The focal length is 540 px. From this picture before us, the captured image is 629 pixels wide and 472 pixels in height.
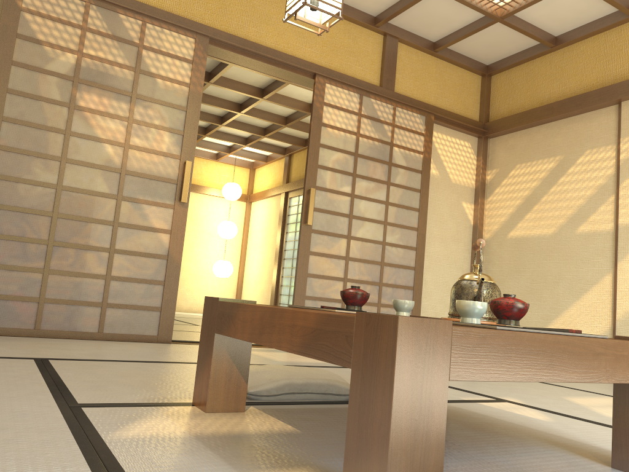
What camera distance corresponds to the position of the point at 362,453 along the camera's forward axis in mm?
983

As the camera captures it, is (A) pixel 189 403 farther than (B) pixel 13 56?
No

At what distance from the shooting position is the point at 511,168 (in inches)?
210

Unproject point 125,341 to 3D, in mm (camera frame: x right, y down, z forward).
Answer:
(-1253, 699, 3613)

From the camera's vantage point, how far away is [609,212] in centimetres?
442

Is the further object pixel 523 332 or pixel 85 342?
pixel 85 342

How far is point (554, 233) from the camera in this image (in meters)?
4.82

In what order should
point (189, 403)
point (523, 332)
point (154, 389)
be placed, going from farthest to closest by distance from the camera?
point (154, 389) → point (189, 403) → point (523, 332)

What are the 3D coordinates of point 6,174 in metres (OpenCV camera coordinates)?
(-1.89, -0.38, 3.34)

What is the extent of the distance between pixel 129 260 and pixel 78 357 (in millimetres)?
1149

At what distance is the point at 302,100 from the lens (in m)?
7.26

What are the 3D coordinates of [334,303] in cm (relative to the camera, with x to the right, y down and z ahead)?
(16, 56, 450)

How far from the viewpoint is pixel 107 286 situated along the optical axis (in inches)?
142

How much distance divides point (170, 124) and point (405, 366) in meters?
3.33

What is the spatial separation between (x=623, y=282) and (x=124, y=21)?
416 cm

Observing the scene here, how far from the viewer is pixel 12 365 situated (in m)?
2.19

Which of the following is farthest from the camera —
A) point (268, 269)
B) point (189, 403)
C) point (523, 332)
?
point (268, 269)

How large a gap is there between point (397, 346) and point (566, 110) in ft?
14.9

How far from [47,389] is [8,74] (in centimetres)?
241

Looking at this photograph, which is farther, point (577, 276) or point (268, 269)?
point (268, 269)

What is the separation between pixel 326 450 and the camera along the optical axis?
1.36 m

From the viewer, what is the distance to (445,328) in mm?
1006

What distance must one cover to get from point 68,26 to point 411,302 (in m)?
3.06
